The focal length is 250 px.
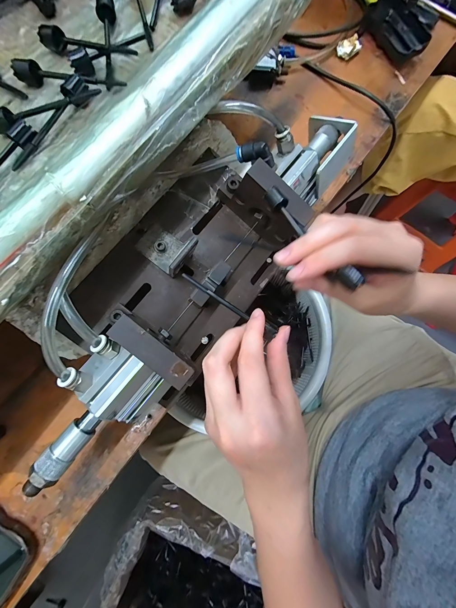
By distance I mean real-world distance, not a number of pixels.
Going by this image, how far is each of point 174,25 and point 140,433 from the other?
387 millimetres

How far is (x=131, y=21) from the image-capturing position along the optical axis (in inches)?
8.68

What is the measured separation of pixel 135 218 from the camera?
27.6cm

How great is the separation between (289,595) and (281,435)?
158mm

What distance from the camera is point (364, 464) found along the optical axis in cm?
30.2

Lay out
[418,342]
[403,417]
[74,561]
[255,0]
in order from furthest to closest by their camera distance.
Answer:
[74,561] > [418,342] > [403,417] > [255,0]

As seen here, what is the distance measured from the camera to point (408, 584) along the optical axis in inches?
6.82

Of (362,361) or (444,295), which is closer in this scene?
(444,295)

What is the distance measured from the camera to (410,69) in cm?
39.8

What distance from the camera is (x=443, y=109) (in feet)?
1.58

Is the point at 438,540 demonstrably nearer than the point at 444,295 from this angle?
Yes

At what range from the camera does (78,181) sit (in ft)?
0.56

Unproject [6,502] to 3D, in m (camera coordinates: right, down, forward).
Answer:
(-0.222, 0.199, 0.253)

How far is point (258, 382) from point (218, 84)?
24.1 centimetres

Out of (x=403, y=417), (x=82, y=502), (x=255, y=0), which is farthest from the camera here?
(x=403, y=417)

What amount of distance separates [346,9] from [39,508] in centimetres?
81.3

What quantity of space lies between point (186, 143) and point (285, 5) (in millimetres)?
147

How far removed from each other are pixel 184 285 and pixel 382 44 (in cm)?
49.4

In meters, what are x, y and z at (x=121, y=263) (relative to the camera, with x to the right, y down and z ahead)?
(-0.109, -0.042, 0.260)

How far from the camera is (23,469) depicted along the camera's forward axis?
0.852 feet

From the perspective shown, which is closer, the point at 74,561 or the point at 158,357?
the point at 158,357

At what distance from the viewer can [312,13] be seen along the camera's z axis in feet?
1.38

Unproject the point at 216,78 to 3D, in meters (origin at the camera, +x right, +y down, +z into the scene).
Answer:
(-0.009, -0.185, 0.208)
